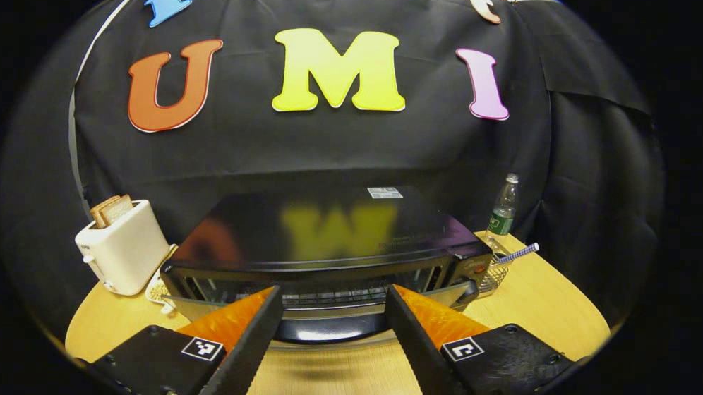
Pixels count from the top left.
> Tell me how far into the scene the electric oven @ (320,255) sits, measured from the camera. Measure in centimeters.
I'd say 17.4 cm.
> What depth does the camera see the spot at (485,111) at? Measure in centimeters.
Approximately 52.7 cm.
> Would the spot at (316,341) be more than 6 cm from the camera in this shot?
Yes.
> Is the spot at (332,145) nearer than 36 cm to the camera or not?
No.
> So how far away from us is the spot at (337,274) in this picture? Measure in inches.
The depth is 6.2 in.
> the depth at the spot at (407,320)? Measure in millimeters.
It's roughly 100 mm from the lens.
